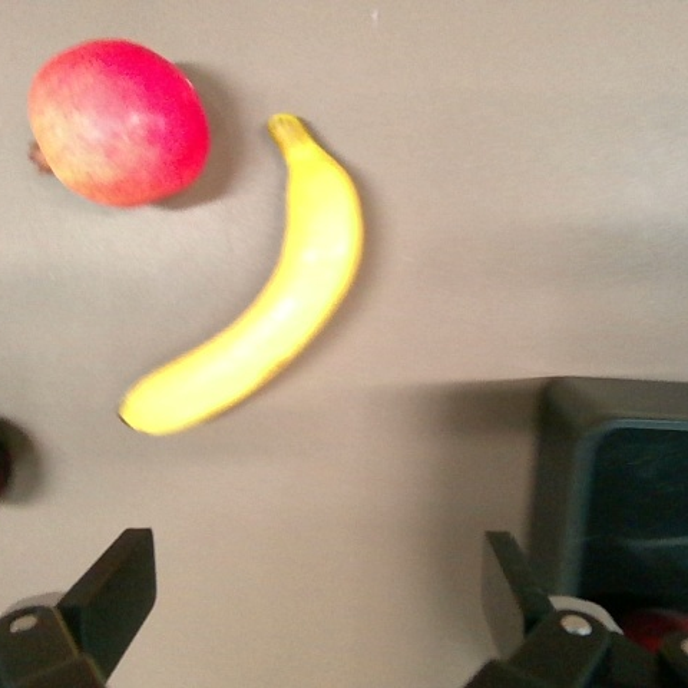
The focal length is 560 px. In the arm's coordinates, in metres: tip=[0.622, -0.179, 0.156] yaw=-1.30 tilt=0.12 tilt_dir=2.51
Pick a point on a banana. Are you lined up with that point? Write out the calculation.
Banana: pixel (222, 371)
Spot straight below the gripper: (361, 411)
Error right in the picture ~ -0.069 m
Error up in the picture ~ 0.032 m
Picture right, in the arm's axes = (cos(yaw), sin(yaw)) = (cos(-1.30), sin(-1.30)) = (0.267, -0.964)
Picture up, in the arm's axes = (-sin(yaw), cos(yaw)) = (0.964, 0.267)
Move = error right * picture right + error up * picture up = -0.069 * (0.267, -0.964) + 0.032 * (0.964, 0.267) = (0.012, 0.075) m
Target = tip + move = (0.622, -0.179) + (0.012, 0.075) = (0.634, -0.104) m
Distance to move = sqrt(0.012**2 + 0.075**2) = 0.076 m
Lined up (within 0.02 m)? 0.076 >= 0.02, so no
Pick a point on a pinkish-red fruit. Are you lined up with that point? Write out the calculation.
Pinkish-red fruit: pixel (116, 115)
Spot straight below the gripper: (361, 411)
Error right in the picture ~ -0.097 m
Error up in the picture ~ 0.151 m
Picture right, in the arm's axes = (cos(yaw), sin(yaw)) = (cos(-1.30), sin(-1.30)) = (0.267, -0.964)
Picture up, in the arm's axes = (-sin(yaw), cos(yaw)) = (0.964, 0.267)
Move = error right * picture right + error up * picture up = -0.097 * (0.267, -0.964) + 0.151 * (0.964, 0.267) = (0.120, 0.134) m
Target = tip + move = (0.622, -0.179) + (0.120, 0.134) = (0.742, -0.045) m
Distance to move = sqrt(0.120**2 + 0.134**2) = 0.180 m
Lined up (within 0.02 m)? 0.180 >= 0.02, so no
